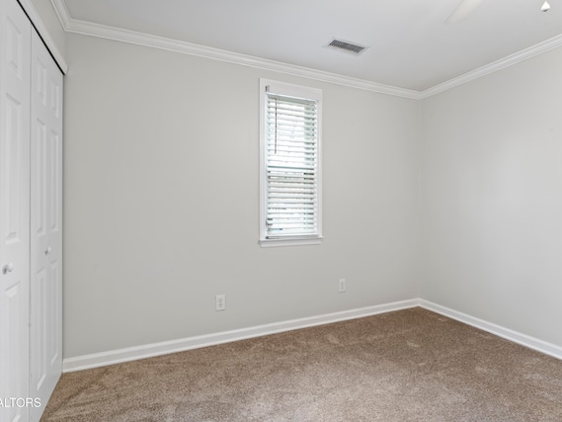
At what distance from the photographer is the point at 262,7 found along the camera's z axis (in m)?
2.22

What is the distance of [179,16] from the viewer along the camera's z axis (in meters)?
2.29

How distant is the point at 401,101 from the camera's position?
152 inches

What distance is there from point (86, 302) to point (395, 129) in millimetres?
3569

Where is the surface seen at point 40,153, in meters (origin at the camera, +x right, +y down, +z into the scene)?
(-1.36, -0.32, 1.76)

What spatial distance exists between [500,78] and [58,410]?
14.4ft

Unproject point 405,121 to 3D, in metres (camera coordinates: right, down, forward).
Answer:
(1.47, -1.07, 3.88)

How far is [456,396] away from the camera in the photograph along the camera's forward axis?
2.11 m

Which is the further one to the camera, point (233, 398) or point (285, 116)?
point (285, 116)

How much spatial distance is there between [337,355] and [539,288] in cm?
184

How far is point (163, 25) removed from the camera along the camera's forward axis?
2.39m

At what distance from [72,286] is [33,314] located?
0.73 meters

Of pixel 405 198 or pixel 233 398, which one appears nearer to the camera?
pixel 233 398

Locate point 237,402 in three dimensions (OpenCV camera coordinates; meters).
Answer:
(-0.27, 1.20, 2.00)

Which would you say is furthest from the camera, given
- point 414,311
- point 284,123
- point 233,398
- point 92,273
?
point 414,311

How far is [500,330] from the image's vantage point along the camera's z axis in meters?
3.12

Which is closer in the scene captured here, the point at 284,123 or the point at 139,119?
the point at 139,119

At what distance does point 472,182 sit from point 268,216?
7.02ft

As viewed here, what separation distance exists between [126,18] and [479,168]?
342 cm

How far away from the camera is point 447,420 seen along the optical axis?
1.88 m

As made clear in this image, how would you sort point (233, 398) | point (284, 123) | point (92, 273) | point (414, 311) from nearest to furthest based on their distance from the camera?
point (233, 398) < point (92, 273) < point (284, 123) < point (414, 311)

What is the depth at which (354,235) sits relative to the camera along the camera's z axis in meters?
3.56

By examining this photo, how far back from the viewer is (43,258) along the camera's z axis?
1.84 meters
